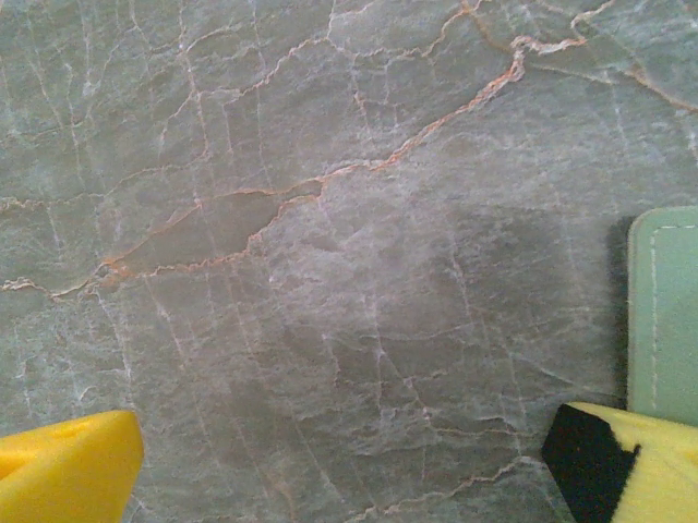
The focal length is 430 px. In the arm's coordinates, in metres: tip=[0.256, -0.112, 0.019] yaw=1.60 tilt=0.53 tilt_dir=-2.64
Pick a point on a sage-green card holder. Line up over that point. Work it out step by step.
Sage-green card holder: pixel (662, 293)
Where the gripper would land: (362, 403)
Error right in the picture: about 0.064 m
Error up in the picture: about 0.027 m
Picture right, in the arm's axes = (cos(yaw), sin(yaw)) = (cos(1.60), sin(1.60)) = (-0.029, 1.000)
Picture up, in the arm's axes = (-sin(yaw), cos(yaw)) = (-1.000, -0.029)
Move = error right * picture right + error up * picture up = 0.064 * (-0.029, 1.000) + 0.027 * (-1.000, -0.029) = (-0.029, 0.063) m
Goal = tip + move = (0.256, -0.112) + (-0.029, 0.063) = (0.227, -0.049) m
Distance to move = sqrt((-0.029)^2 + 0.063^2) = 0.069 m
Lined up before the move (within 0.02 m)? 0.069 >= 0.02, so no
